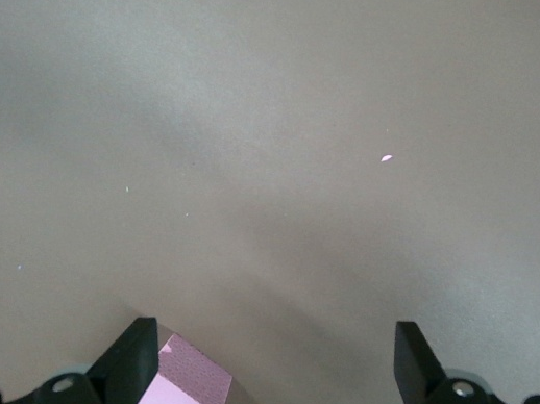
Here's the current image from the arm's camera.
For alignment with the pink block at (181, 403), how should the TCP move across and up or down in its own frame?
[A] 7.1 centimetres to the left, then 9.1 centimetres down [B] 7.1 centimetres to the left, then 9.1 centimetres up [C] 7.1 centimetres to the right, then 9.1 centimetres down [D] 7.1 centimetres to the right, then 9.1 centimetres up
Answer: A
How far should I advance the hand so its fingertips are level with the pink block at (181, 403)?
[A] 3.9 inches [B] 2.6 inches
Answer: A
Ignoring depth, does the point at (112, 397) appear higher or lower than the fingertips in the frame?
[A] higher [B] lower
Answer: B
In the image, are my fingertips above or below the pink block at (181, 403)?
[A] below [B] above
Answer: B
